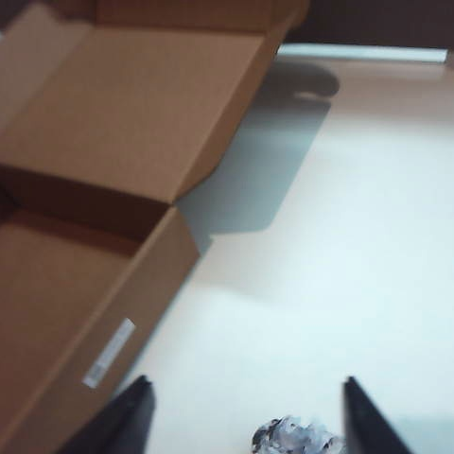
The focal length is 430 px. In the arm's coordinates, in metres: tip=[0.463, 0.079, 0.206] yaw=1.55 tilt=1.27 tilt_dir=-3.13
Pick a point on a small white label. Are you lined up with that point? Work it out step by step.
Small white label: pixel (120, 336)
Spot straight below the gripper: below the image
Gap right in the image: about -0.115 m
Gap up in the image: about 0.087 m
Image right, in the arm's axes = (cos(yaw), sin(yaw)) = (cos(1.55), sin(1.55)) = (0.021, 1.000)
Image up, in the arm's axes = (-sin(yaw), cos(yaw)) = (-1.000, 0.021)
Move = gap right * image right + gap up * image up = -0.115 * (0.021, 1.000) + 0.087 * (-1.000, 0.021) = (-0.089, -0.113) m
Goal = tip + move = (0.463, 0.079) + (-0.089, -0.113) = (0.374, -0.034) m
Length of the move = sqrt((-0.089)^2 + (-0.113)^2) = 0.144 m
Lined up (within 0.02 m)? 0.144 >= 0.02, so no
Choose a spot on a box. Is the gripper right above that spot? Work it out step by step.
Box: pixel (116, 101)
Spot straight below the gripper: below the image
Gap right in the image: about -0.160 m
Gap up in the image: about 0.286 m
Image right, in the arm's axes = (cos(yaw), sin(yaw)) = (cos(1.55), sin(1.55)) = (0.021, 1.000)
Image up, in the arm's axes = (-sin(yaw), cos(yaw)) = (-1.000, 0.021)
Move = gap right * image right + gap up * image up = -0.160 * (0.021, 1.000) + 0.286 * (-1.000, 0.021) = (-0.289, -0.154) m
Goal = tip + move = (0.463, 0.079) + (-0.289, -0.154) = (0.174, -0.075) m
Length of the move = sqrt((-0.289)^2 + (-0.154)^2) = 0.327 m
Lined up (within 0.02 m)? 0.327 >= 0.02, so no
